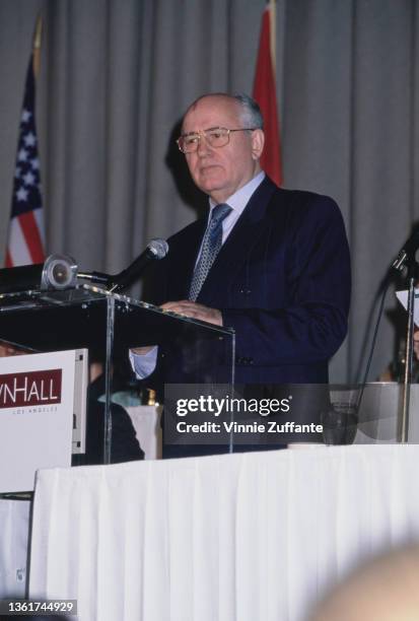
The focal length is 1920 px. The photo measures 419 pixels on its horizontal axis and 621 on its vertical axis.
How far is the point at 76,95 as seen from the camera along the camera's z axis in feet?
37.9

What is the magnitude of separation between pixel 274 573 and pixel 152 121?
25.9 feet

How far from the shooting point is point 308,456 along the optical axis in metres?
3.63

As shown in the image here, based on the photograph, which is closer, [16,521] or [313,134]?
[16,521]

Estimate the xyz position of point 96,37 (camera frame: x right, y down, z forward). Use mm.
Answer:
(-689, -1672, 11720)

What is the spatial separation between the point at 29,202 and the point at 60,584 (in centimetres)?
738

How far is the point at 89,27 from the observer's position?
1174 centimetres

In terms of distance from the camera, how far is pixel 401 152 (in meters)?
10.7

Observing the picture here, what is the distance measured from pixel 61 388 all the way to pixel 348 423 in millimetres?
856

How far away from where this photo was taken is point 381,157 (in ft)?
35.3

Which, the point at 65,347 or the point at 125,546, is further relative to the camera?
the point at 65,347

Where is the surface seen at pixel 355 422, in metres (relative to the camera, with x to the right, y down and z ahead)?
(0.38, 0.29, 4.98)

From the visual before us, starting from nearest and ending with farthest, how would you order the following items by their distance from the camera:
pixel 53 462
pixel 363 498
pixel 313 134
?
1. pixel 363 498
2. pixel 53 462
3. pixel 313 134

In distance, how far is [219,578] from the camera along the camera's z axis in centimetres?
372

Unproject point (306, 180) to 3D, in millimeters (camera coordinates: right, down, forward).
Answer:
(556, -744, 10933)

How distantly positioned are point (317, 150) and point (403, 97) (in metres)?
0.59

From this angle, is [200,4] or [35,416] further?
[200,4]

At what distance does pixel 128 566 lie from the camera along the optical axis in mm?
3929

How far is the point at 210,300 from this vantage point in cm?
563

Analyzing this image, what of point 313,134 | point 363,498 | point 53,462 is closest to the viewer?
point 363,498

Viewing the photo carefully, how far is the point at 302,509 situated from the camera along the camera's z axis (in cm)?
358

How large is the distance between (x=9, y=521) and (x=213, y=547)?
3.37 feet

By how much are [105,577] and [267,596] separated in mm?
500
